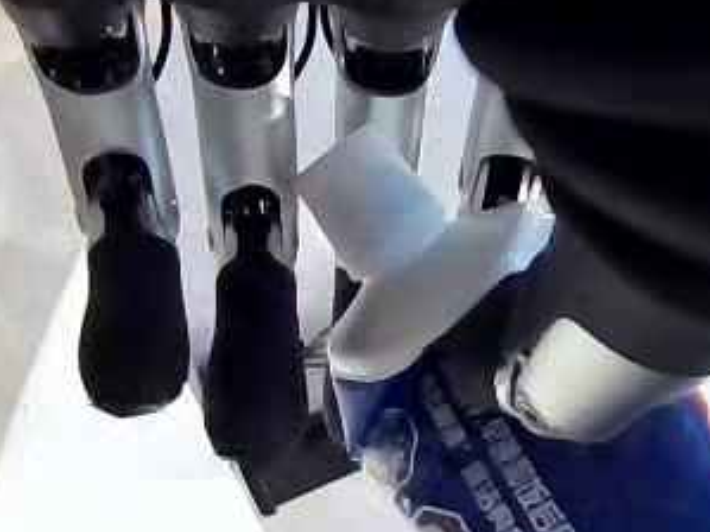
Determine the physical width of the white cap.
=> Roughly 0.7 in.
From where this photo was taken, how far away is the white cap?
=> Roughly 4.4 in from the viewpoint.
